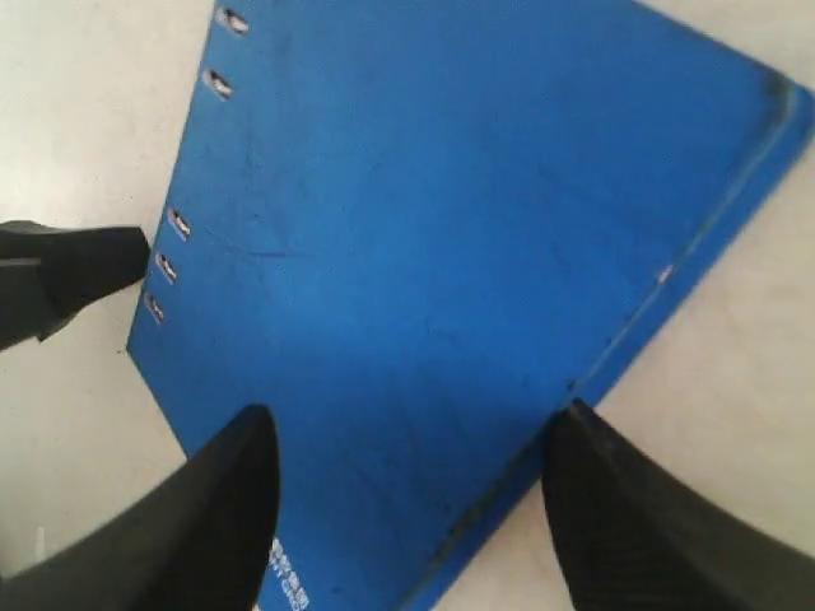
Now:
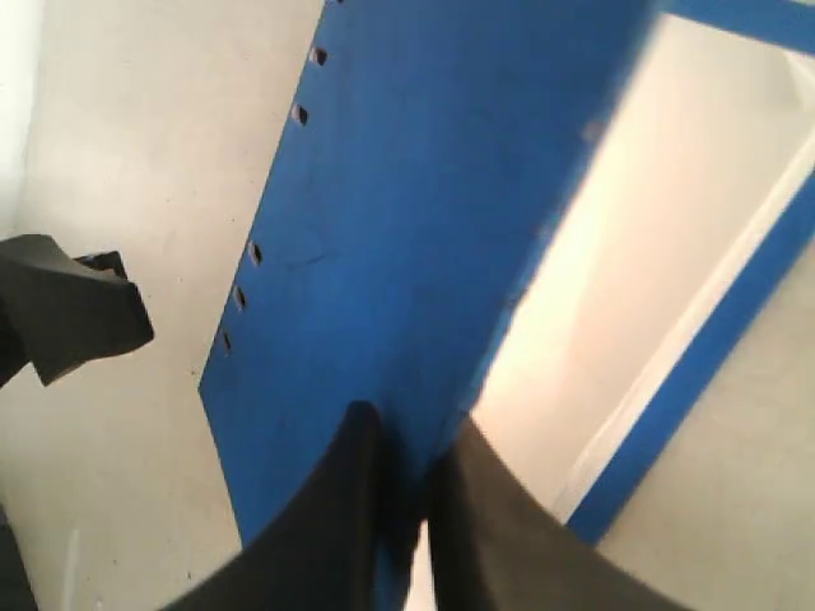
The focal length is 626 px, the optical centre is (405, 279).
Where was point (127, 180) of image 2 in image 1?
[38, 179]
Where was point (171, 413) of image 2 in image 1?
[107, 396]
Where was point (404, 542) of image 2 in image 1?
on the gripper
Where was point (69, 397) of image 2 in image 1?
[17, 404]
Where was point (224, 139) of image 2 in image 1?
[116, 120]
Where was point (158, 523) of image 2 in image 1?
[111, 503]
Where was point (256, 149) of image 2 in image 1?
[144, 125]
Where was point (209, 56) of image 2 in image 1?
[92, 41]
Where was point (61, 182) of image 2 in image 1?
out of view
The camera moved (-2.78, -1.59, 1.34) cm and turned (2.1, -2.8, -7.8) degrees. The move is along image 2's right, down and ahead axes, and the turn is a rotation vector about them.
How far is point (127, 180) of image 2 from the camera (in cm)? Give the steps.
Same point in image 1: (38, 179)
Lens distortion: small
Without the rotation = (38, 179) rotated by (-2.1, 2.8, 7.8) degrees = (95, 159)
Shift in x = 95 − 127 = -32 px
Pixels from centre = 95 − 405 = -310 px
Depth = (focal length × move right − pixels from centre × move ahead) / shift = (626 × (-2.78) − (-310) × 1.34) / (-32) = (-1740.28 − (-415.4)) / (-32) = -1324.88 / (-32) = 41.4 cm
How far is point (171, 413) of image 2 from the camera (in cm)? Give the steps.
Same point in image 1: (107, 396)
Lens distortion: small
Without the rotation = (107, 396) rotated by (-2.1, 2.8, 7.8) degrees = (128, 378)
Shift in x = 128 − 171 = -43 px
Pixels from centre = 128 − 405 = -277 px
Depth = (focal length × move right − pixels from centre × move ahead) / shift = (626 × (-2.78) − (-277) × 1.34) / (-43) = (-1740.28 − (-371.18)) / (-43) = -1369.1 / (-43) = 31.8 cm
